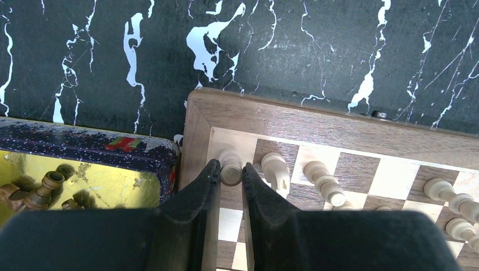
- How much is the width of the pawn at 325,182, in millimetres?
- Roughly 15 mm.
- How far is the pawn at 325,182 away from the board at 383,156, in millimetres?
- Roughly 58 mm.
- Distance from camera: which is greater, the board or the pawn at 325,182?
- The board.
